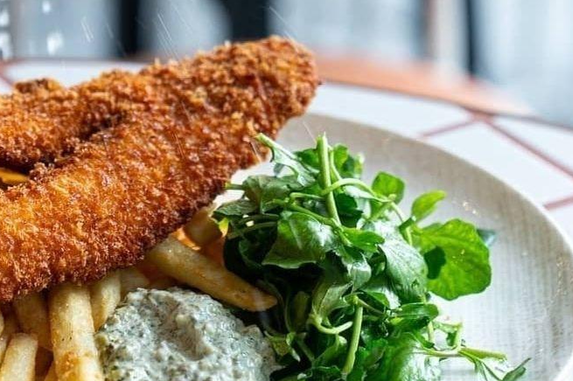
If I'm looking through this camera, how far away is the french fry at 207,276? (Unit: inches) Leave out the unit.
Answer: 25.2
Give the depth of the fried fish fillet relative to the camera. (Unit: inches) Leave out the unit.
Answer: 25.6
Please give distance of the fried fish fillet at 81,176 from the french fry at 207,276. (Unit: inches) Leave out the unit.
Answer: 2.0
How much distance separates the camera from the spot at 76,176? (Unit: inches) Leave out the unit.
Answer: 25.6
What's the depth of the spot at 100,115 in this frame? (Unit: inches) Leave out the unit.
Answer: 26.9
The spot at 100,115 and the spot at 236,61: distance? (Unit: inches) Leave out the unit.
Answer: 2.1
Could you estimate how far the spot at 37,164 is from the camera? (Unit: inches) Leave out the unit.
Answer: 26.0
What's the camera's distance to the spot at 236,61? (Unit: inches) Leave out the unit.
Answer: 27.5
